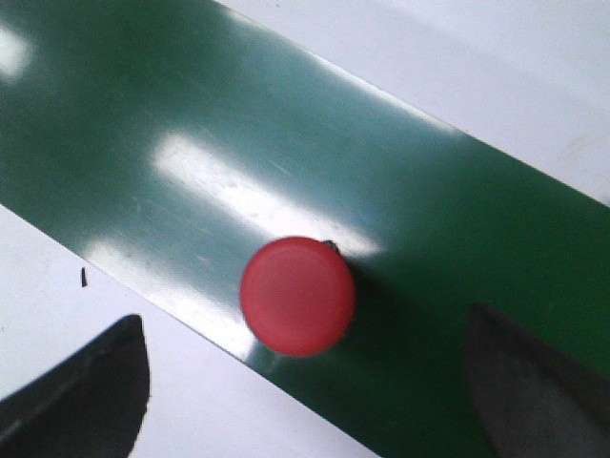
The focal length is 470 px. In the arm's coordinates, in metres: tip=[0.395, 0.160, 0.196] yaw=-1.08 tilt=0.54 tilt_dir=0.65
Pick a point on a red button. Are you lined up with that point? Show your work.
Red button: at (297, 295)
Going straight down, the gripper lands at: (321, 339)
Offset right in the picture ≈ -0.007 m
Offset up in the picture ≈ 0.013 m
Picture right, in the arm's axes = (cos(yaw), sin(yaw)) = (cos(-1.08), sin(-1.08)) = (0.471, -0.882)
Picture up, in the arm's axes = (-sin(yaw), cos(yaw)) = (0.882, 0.471)
Move = offset right × picture right + offset up × picture up = -0.007 × (0.471, -0.882) + 0.013 × (0.882, 0.471) = (0.008, 0.012) m
Target = tip + move = (0.395, 0.160) + (0.008, 0.012) = (0.403, 0.172) m
Length of the move = √(0.008² + 0.012²) = 0.014 m
Lined up (within 0.02 m)? 0.014 < 0.02, so yes
